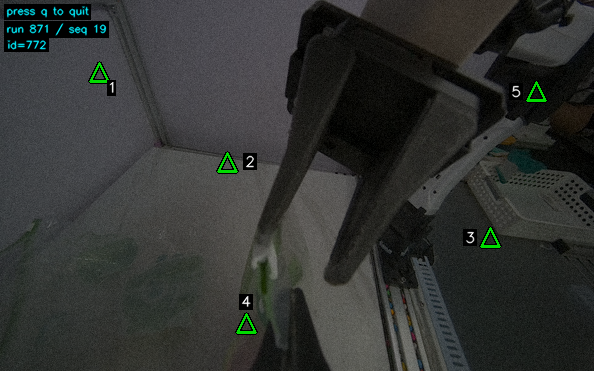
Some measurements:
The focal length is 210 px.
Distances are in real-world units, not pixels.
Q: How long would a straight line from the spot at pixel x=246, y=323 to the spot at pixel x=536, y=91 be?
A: 44.7 cm
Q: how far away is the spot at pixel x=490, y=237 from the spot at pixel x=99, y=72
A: 111.2 cm
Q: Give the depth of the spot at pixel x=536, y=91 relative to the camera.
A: 28.8 cm
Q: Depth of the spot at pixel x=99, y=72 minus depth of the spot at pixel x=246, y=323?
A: 39.3 cm
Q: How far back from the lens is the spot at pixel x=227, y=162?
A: 70.3 cm
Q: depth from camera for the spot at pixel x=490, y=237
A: 58.0 cm
